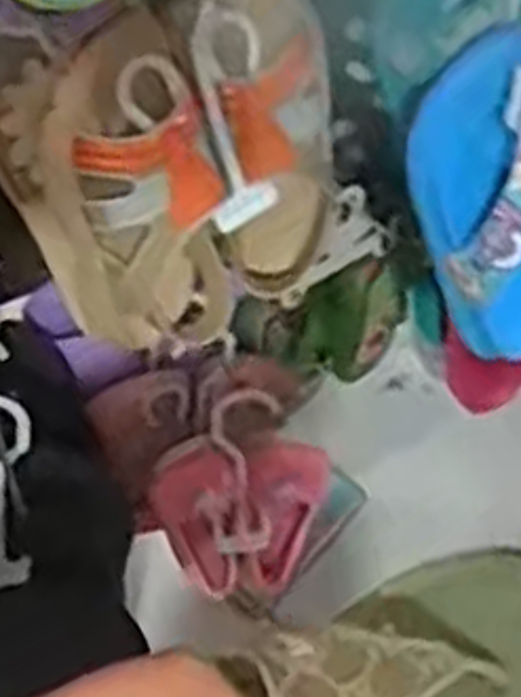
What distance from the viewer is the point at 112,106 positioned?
0.626 meters

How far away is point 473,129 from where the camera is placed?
65.7 cm

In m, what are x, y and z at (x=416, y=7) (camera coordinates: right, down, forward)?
(0.081, -0.177, 0.670)

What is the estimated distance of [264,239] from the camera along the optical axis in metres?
0.720

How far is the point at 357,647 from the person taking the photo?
1.209 feet

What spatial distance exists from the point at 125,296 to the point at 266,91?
0.130 metres

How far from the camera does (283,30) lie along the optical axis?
662mm

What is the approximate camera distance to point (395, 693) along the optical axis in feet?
1.157

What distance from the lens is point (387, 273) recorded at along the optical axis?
3.233 ft

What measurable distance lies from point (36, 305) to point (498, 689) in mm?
615

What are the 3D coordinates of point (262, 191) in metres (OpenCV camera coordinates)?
(0.001, -0.081, 0.666)

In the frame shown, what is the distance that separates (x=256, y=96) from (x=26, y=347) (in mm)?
303

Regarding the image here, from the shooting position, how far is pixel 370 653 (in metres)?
0.366

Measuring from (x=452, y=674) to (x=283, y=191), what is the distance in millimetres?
372

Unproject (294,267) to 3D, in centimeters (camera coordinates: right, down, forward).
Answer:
(1.9, -4.7, 75.6)

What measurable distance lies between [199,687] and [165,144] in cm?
33.0

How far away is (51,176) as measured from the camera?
0.626m
